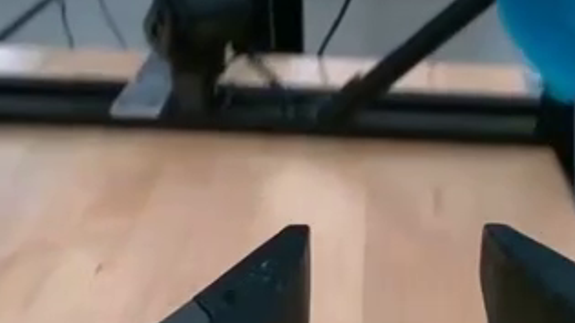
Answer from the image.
- The surface at (177, 292) is it farther from camera than the surface at (26, 210)? Yes or no?
- no
- Tell me the distance from the viewpoint to the surface at (238, 260). Round it. Write numbers in words.
- forty-seven centimetres
- The surface at (216, 20) — depth? Round it. Write numbers in words.
- fifty-four centimetres
- Say whether the surface at (289, 148) is located less than 40 centimetres from the camera that shot this. Yes or no?
- no
- Give an estimate of the distance between the surface at (289, 148) and the surface at (426, 135). Round it. Write numbers in words.
- fourteen centimetres
- What's the camera depth reading for the surface at (349, 170)? Round it. Write numbers in words.
- fifty-six centimetres
